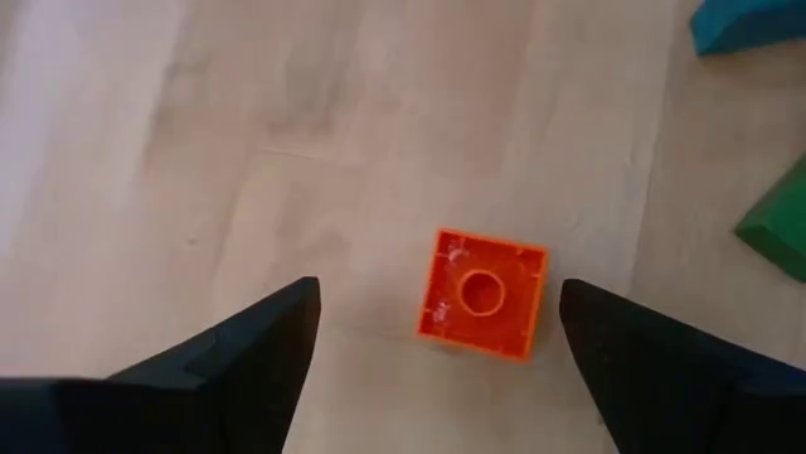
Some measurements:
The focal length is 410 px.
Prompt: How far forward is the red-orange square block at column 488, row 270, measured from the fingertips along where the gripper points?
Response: Looks like 0.9 cm.

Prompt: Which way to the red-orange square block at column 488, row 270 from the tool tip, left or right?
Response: Should be right.

